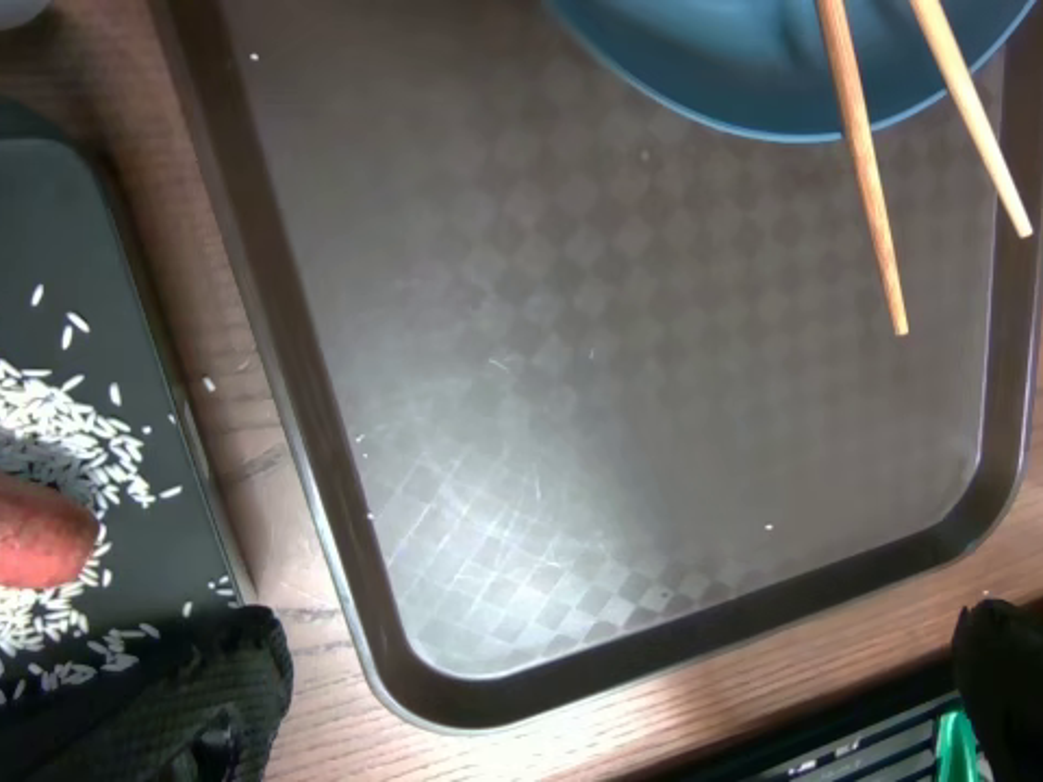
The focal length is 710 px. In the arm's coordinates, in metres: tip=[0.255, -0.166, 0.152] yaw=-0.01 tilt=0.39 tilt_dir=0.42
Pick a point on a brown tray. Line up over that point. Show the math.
Brown tray: pixel (637, 452)
Where the gripper would land: (449, 361)
Error right in the picture ≈ 0.068 m
Error up in the picture ≈ -0.041 m
Picture right, in the arm's axes = (cos(yaw), sin(yaw)) = (cos(-0.01), sin(-0.01)) = (1.000, -0.010)
Picture up, in the arm's axes = (-sin(yaw), cos(yaw)) = (0.010, 1.000)
Move = error right * picture right + error up * picture up = 0.068 * (1.000, -0.010) + (-0.041) * (0.010, 1.000) = (0.068, -0.042) m
New position = tip + move = (0.255, -0.166) + (0.068, -0.042) = (0.323, -0.208) m
Length of the move = sqrt(0.068^2 + (-0.042)^2) = 0.080 m
Already lined up (within 0.02 m)? 0.080 >= 0.02, so no
